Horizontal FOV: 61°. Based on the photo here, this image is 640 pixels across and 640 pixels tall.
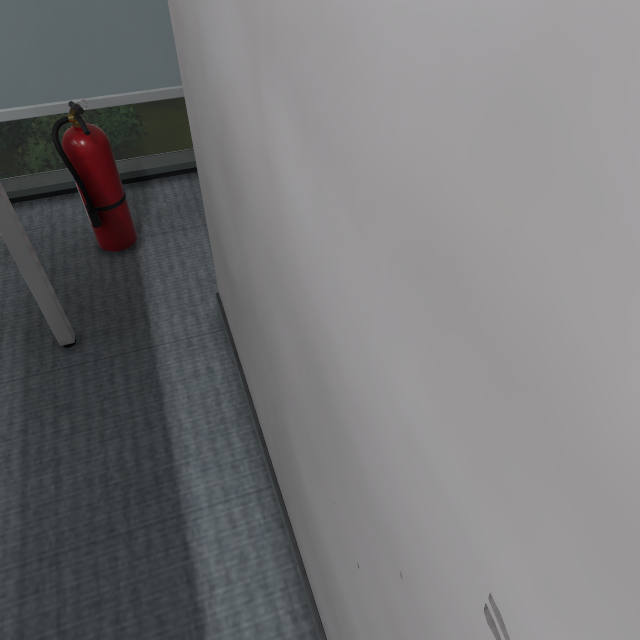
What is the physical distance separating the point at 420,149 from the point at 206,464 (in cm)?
116.7

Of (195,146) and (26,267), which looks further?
(26,267)

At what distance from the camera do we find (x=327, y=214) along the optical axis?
0.35 meters

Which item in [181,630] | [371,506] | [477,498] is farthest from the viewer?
[181,630]

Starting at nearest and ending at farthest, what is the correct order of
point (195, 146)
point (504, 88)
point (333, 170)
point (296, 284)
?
point (504, 88) → point (333, 170) → point (296, 284) → point (195, 146)

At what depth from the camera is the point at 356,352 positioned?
14.09 inches

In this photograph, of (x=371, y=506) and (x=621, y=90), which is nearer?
(x=621, y=90)

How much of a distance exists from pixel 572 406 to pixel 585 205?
5.9 cm

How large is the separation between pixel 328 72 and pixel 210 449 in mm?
1126

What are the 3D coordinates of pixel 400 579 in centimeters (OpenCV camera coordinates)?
(5.8, 18.7, 38.7)

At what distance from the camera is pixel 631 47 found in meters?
0.11

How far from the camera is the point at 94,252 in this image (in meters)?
1.77

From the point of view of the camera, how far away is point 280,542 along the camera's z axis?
114.1 cm

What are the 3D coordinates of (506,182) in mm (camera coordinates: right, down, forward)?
(56, -42, 163)

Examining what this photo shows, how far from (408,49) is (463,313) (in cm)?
10.1

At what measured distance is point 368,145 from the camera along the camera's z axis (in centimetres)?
25.7

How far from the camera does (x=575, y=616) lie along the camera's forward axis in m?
0.18

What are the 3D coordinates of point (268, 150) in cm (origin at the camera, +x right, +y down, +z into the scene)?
(-4.5, -14.8, 47.0)

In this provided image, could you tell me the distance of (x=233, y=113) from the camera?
0.60 meters

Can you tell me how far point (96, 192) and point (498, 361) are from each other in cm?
162.9

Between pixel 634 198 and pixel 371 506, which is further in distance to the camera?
pixel 371 506

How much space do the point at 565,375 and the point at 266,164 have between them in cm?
39.0

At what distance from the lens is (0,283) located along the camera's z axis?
5.451 ft
